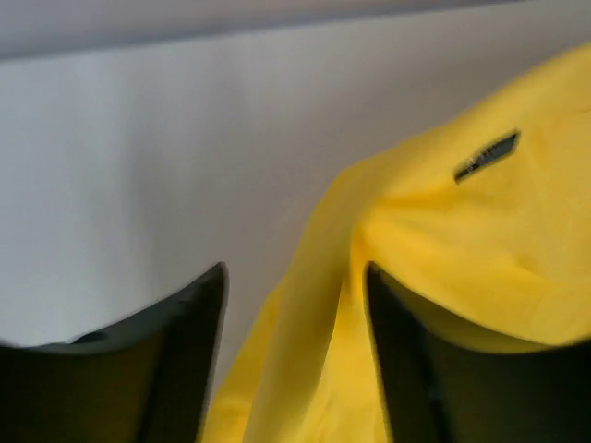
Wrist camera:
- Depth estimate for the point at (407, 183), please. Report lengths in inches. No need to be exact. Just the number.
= 10
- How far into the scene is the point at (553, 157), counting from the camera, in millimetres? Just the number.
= 282
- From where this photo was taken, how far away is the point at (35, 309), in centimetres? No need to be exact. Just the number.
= 25
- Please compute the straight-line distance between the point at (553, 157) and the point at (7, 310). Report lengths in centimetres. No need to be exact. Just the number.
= 42
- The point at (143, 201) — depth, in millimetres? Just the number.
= 262
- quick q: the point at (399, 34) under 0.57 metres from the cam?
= Yes
